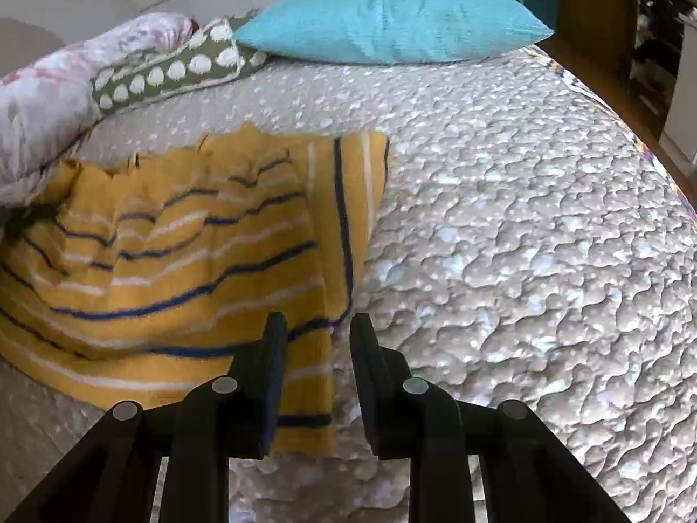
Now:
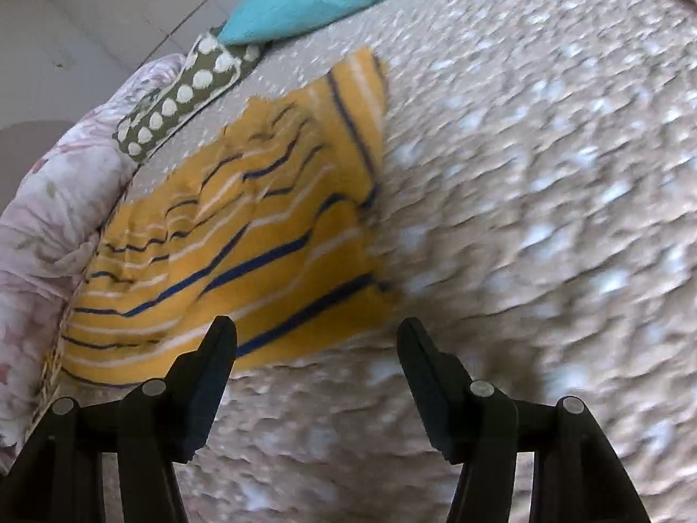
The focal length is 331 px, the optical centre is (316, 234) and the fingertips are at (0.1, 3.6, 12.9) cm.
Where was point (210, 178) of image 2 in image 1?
[176, 201]
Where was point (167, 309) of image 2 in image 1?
[98, 329]
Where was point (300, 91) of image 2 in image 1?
[298, 139]
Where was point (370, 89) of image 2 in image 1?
[373, 183]
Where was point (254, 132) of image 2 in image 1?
[238, 171]
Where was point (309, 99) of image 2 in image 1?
[306, 159]
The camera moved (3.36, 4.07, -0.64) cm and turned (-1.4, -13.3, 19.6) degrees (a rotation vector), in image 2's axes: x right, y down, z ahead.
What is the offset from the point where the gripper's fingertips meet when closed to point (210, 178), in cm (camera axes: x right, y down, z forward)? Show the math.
In image 1: (176, 201)
Lens distortion: too large to triangulate
Depth by eye ≈ 24.3 cm
Right of the camera ≈ -8.1 cm
Down from the camera ≈ -4.4 cm
From the fingertips = (right, down, depth) - fingertips = (-8.1, -4.4, 24.3) - (0.1, 3.6, 12.9) = (-8.2, -8.0, 11.4) cm
If I closed now, would that point be between the fingertips? no
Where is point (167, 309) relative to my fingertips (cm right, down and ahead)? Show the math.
In image 1: (98, 329)
Lens distortion: too large to triangulate
Depth by eye ≈ 20.4 cm
Right of the camera ≈ -10.0 cm
Down from the camera ≈ 5.0 cm
From the fingertips = (right, down, depth) - fingertips = (-10.0, 5.0, 20.4) - (0.1, 3.6, 12.9) = (-10.1, 1.4, 7.5) cm
If I closed now, would that point be between the fingertips? no
